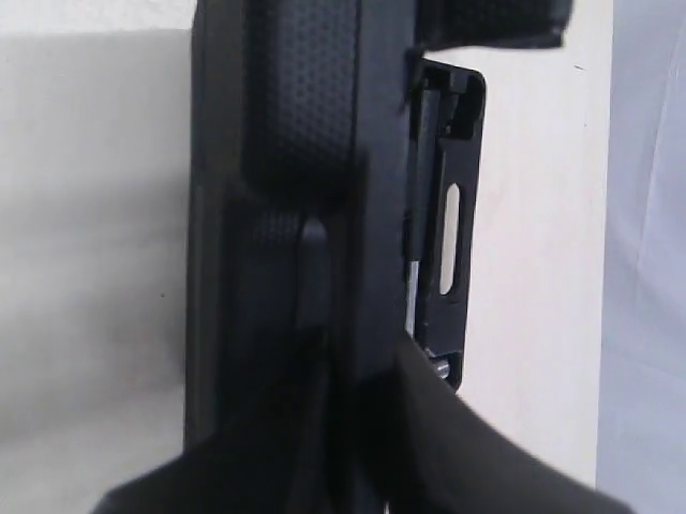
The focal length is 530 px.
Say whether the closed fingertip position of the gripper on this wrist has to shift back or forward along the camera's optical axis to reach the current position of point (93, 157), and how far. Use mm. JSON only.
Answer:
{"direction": "forward", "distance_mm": 179}

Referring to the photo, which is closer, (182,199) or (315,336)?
(315,336)

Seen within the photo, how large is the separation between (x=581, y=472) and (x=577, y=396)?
11.4 cm

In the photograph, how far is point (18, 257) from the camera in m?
0.279

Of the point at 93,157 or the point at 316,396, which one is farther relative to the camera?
the point at 93,157

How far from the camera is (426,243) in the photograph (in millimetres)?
432

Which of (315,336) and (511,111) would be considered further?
(511,111)

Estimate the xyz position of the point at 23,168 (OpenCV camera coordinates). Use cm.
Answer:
(-16.6, -3.4, 27.8)

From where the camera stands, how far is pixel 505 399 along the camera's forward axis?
58.7 cm

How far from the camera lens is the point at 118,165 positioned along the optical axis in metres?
0.308

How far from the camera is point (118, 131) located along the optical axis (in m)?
0.307

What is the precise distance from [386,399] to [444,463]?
0.029m

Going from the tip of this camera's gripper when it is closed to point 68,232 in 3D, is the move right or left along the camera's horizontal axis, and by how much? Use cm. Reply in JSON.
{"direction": "left", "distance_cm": 15.2}

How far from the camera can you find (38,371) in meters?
0.289

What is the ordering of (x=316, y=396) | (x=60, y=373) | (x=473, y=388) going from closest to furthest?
(x=316, y=396)
(x=60, y=373)
(x=473, y=388)

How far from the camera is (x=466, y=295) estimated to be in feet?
1.580

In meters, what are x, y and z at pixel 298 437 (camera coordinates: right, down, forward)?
(-0.006, 0.028, 0.072)

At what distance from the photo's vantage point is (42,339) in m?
0.289

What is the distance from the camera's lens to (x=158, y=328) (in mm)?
330

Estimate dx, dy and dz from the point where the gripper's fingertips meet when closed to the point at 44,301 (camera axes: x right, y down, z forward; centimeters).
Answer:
(-16.2, 0.2, 16.8)

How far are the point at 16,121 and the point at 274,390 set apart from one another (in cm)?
25.8

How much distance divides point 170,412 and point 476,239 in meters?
0.331

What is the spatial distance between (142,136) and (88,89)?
0.122ft

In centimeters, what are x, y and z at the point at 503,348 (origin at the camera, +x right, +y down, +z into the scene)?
(17.6, 12.4, 57.8)

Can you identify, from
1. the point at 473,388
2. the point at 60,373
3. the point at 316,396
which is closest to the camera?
the point at 316,396

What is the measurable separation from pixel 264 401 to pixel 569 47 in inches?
25.51

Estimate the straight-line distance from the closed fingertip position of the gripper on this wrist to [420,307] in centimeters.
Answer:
33.2
